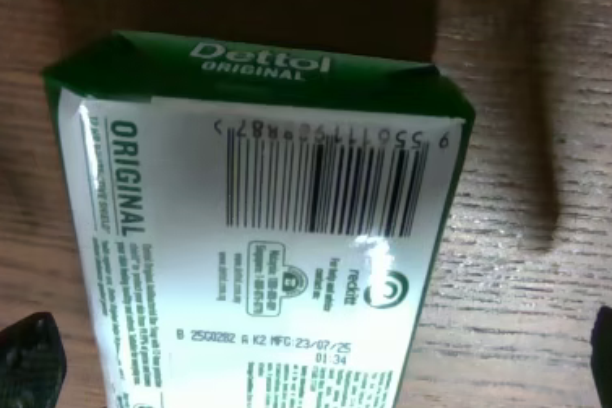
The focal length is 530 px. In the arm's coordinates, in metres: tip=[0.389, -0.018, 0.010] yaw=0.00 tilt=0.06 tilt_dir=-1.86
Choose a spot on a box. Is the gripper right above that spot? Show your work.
Box: pixel (262, 160)
Going straight down, the gripper lands at: (312, 342)
Error right in the image ~ -0.007 m
Error up in the image ~ 0.043 m
Image right, in the arm's axes = (cos(yaw), sin(yaw)) = (cos(0.00), sin(0.00)) = (1.000, 0.000)
Image up, in the arm's axes = (-sin(yaw), cos(yaw)) = (0.000, 1.000)
Move = error right * image right + error up * image up = -0.007 * (1.000, 0.000) + 0.043 * (0.000, 1.000) = (-0.007, 0.043) m
Target = tip + move = (0.389, -0.018) + (-0.007, 0.043) = (0.382, 0.025) m
Distance to move = sqrt((-0.007)**2 + 0.043**2) = 0.044 m
Lined up (within 0.02 m)? 0.044 >= 0.02, so no
